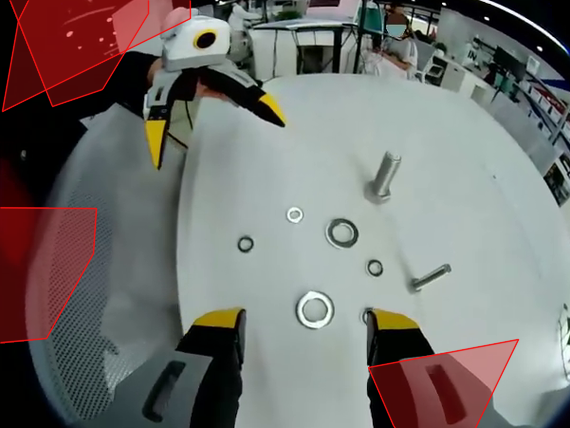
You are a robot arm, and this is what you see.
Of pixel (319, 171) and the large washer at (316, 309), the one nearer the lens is the large washer at (316, 309).
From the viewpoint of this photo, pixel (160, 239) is 8.3in away.
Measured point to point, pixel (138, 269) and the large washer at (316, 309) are 7.3in apart.
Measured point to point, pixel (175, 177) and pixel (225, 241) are 5.9in apart.
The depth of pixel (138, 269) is 6.6in.
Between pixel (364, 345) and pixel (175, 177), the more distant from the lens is pixel (175, 177).
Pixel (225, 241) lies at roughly 8.3in from the camera.
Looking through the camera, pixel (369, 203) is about 8.8in away.
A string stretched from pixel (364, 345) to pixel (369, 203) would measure 6.2in.
